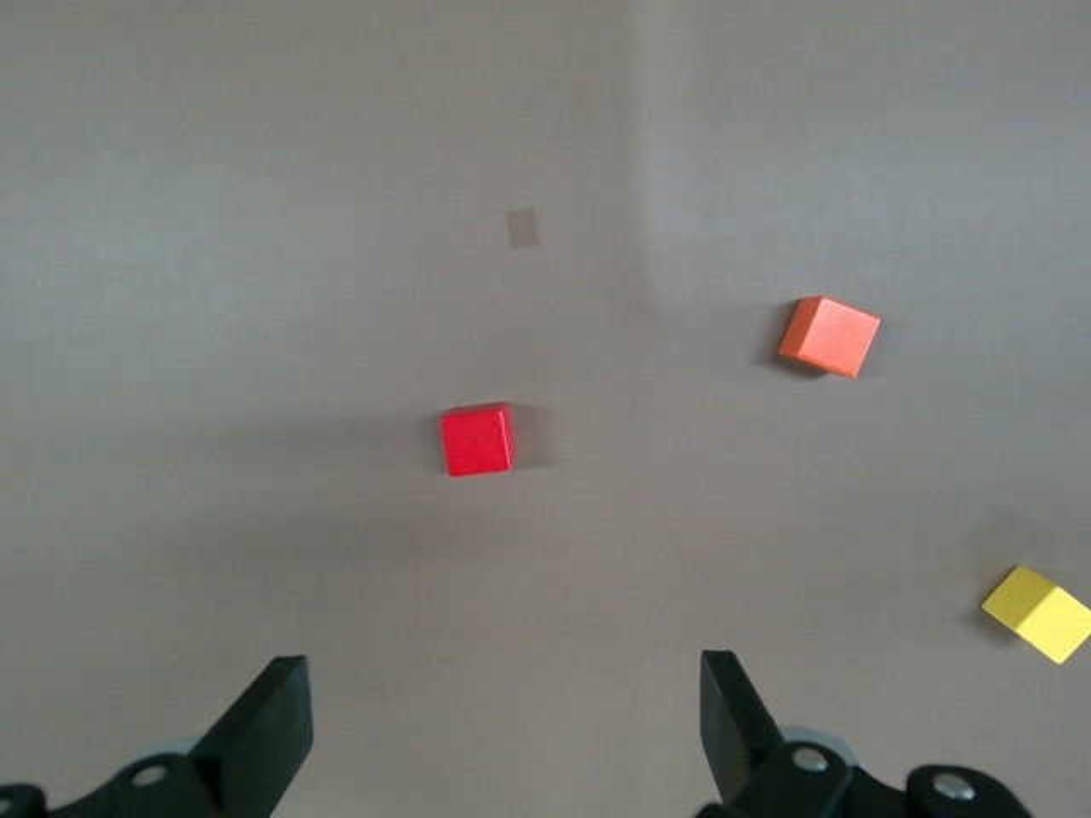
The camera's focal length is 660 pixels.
If someone looked at this image through the back of the sheet, on which side of the red block located at 479,438 would they see the orange cube located at 831,333, left or right?
Answer:
left
Would nudging the orange cube located at 831,333 rightward in the camera's view give it more room from the red block located at 479,438?
Answer:
yes
